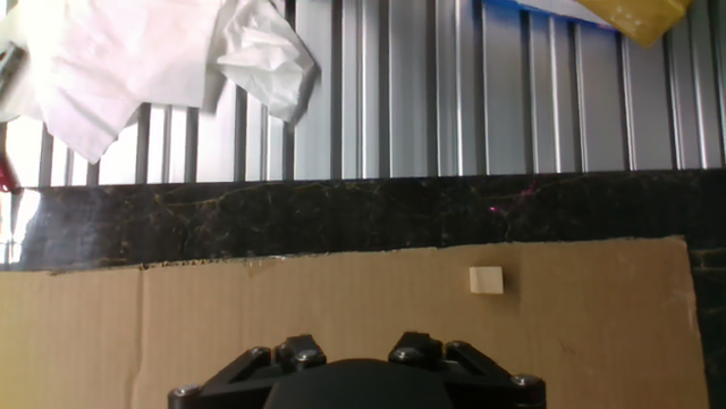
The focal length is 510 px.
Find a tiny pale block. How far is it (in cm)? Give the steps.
Position in the image: (488, 280)
Edges: (470, 280), (503, 280)
Span in the image = 503 - 470 = 33 px
Real span ≈ 2.4 cm
Distance = focal length * real span / span in the image = 510 * 2.4 / 33 = 37.1 cm
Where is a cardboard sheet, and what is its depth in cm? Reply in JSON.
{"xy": [284, 307], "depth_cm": 39.9}
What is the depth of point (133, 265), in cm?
40.8
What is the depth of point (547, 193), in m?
0.417
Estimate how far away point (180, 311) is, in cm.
39.8
